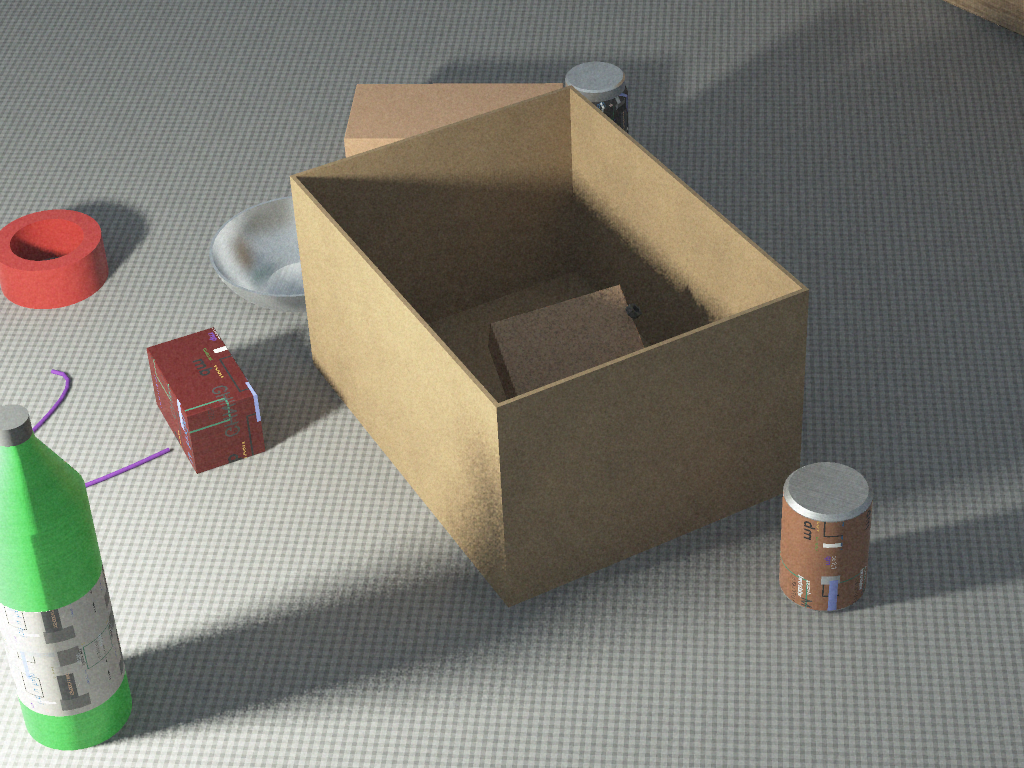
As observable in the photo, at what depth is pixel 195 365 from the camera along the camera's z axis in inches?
79.87

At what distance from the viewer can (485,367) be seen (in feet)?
6.944

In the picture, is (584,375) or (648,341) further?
(648,341)

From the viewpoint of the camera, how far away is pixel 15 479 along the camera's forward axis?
1.598 meters

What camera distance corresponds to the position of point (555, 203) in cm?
217.4

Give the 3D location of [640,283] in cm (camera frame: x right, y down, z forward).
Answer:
(12.5, -9.8, 210.8)

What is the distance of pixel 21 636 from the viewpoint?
1.674 m

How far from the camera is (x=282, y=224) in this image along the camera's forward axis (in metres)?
2.281

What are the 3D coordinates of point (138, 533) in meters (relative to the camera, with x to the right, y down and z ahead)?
(-0.336, 0.134, 1.952)

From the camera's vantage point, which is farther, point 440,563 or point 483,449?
point 440,563

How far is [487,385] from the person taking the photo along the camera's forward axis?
2.094 m

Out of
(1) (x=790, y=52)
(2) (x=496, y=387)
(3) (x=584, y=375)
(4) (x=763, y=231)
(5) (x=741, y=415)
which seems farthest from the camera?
(1) (x=790, y=52)

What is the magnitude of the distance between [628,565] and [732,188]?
605 millimetres

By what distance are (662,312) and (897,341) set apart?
0.781ft

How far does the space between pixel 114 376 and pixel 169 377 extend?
14.0cm

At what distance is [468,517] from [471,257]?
14.73 inches

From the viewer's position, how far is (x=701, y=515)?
191.8 centimetres

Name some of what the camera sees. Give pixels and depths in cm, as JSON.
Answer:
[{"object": "bottle", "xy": [55, 597], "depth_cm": 164.8}, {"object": "box", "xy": [206, 400], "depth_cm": 198.7}]
